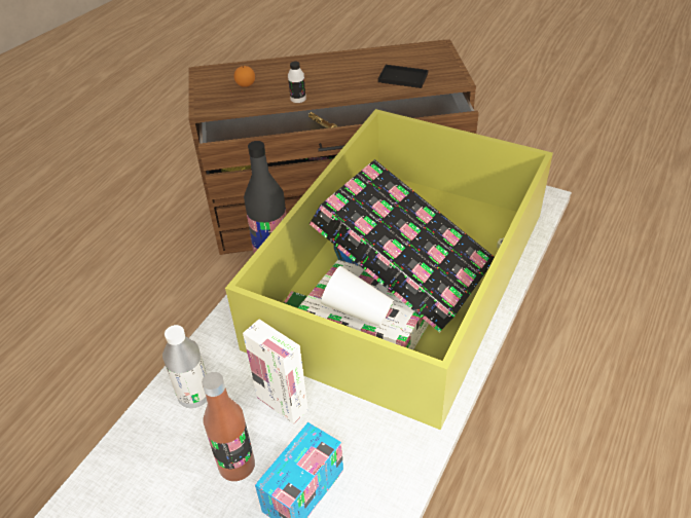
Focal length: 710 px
the bottle near <184, 367> depth (from camera) (cm) = 115
range the surface at <74, 294> to the box near <300, 475> (cm) = 170
depth at the box near <300, 475> (cm) = 104
farther from camera (the surface at <74, 294> vs the surface at <248, 305>) = surface at <74, 294>
